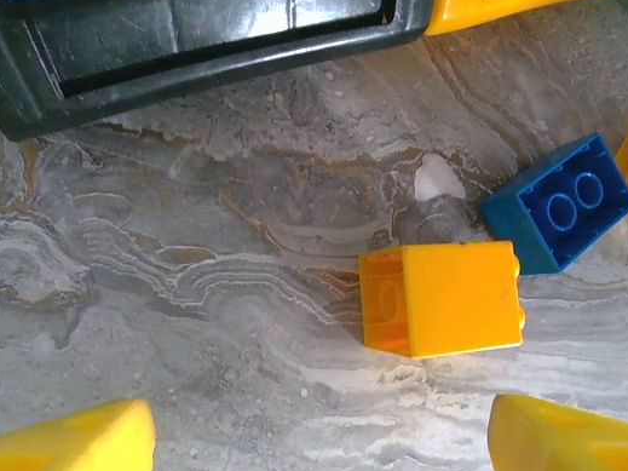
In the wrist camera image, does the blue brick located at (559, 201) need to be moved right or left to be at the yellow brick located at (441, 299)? left
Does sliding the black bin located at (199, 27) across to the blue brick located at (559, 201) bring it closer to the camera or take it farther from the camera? farther
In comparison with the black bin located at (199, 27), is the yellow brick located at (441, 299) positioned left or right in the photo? right
